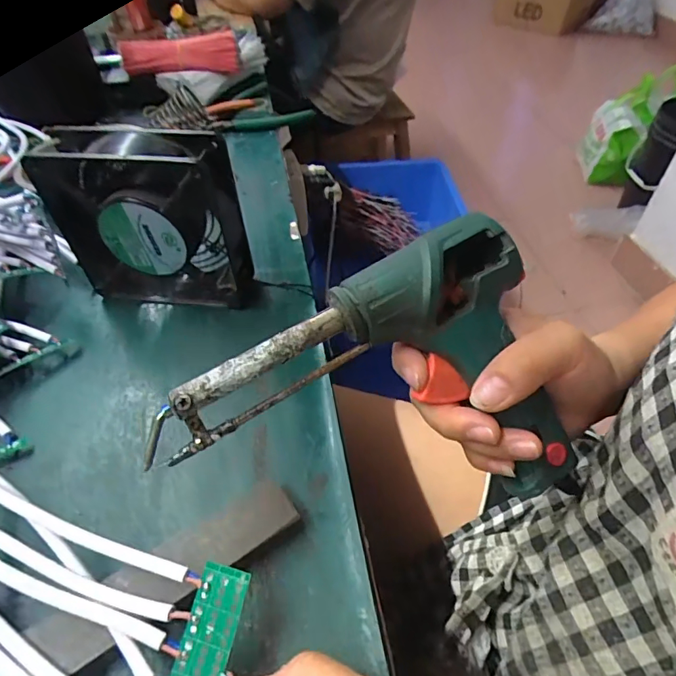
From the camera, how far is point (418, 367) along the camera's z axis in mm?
219

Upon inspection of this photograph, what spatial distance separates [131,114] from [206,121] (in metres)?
0.118

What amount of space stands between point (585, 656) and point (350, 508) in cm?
13.0

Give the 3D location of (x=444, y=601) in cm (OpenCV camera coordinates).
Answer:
(8.4, 20.7, 36.3)

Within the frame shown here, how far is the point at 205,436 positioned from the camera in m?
0.196

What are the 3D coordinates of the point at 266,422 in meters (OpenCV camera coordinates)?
(-0.045, 0.053, 0.291)

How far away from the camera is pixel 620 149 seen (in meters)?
1.989

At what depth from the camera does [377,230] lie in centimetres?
117.1

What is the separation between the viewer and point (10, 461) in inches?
10.70

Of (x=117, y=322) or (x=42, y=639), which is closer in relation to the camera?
(x=42, y=639)

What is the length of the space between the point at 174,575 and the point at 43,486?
0.118 meters

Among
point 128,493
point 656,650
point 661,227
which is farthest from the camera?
point 661,227

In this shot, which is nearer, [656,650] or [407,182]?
[656,650]

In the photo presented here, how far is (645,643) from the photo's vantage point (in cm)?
20.3

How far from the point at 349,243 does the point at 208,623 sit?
0.993 metres

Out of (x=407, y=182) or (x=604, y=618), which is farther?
(x=407, y=182)

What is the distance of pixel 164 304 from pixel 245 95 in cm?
38.1

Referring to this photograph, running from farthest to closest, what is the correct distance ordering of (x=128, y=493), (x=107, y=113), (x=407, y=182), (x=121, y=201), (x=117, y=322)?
(x=407, y=182) → (x=107, y=113) → (x=117, y=322) → (x=121, y=201) → (x=128, y=493)

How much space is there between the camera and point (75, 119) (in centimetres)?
59.8

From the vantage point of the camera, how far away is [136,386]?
309 millimetres

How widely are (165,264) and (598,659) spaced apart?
33.8 centimetres

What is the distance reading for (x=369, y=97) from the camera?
127.5 cm

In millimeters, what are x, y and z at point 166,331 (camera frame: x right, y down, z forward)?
(-130, -5, 351)
